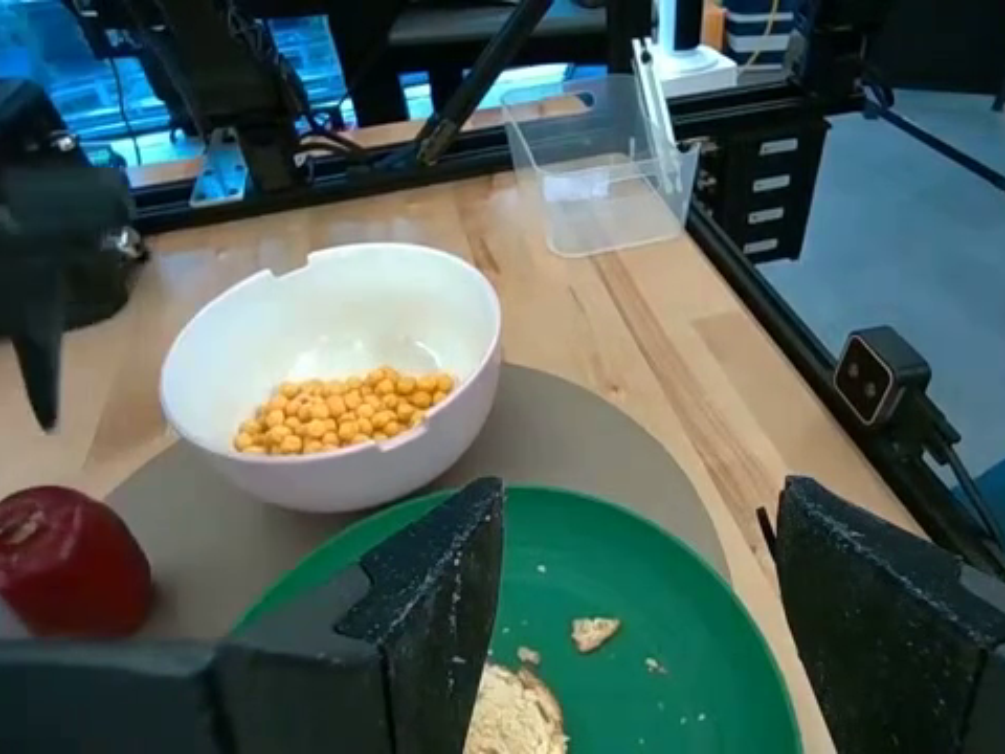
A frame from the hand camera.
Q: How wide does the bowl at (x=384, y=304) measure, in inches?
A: 6.8 inches
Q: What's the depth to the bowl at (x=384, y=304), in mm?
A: 445 millimetres
